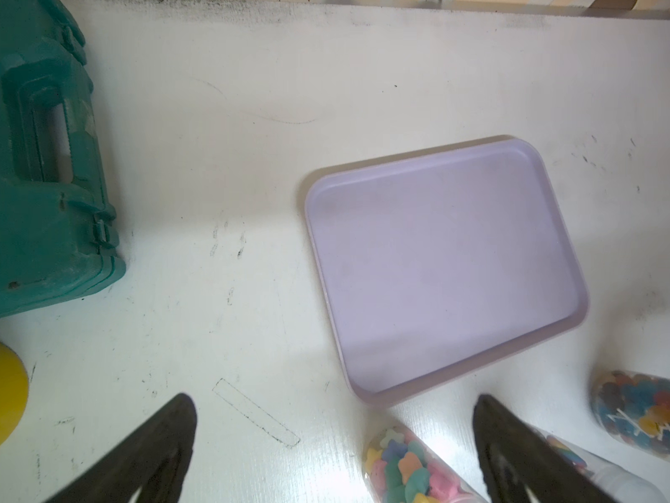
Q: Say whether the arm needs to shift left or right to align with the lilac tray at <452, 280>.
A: right
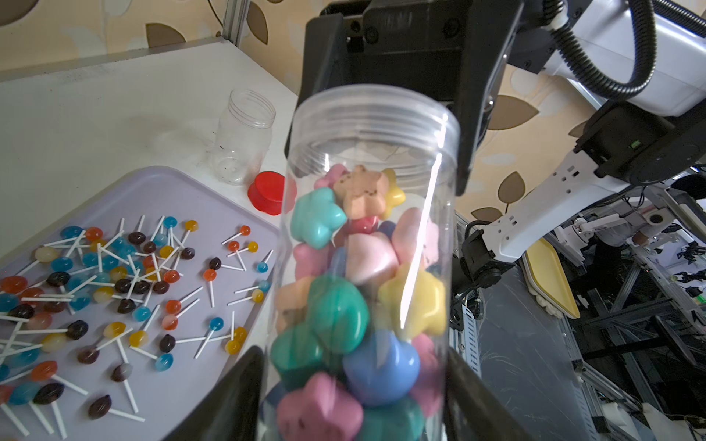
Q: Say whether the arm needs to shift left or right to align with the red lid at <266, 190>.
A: left
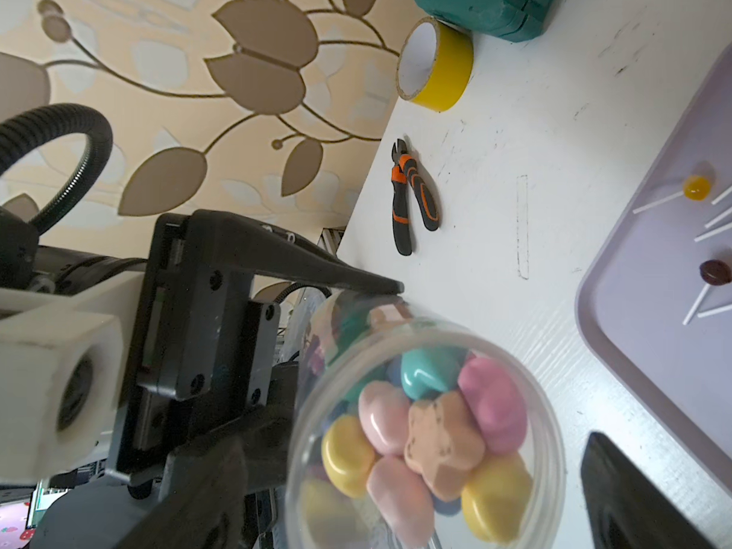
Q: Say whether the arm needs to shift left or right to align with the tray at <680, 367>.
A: right
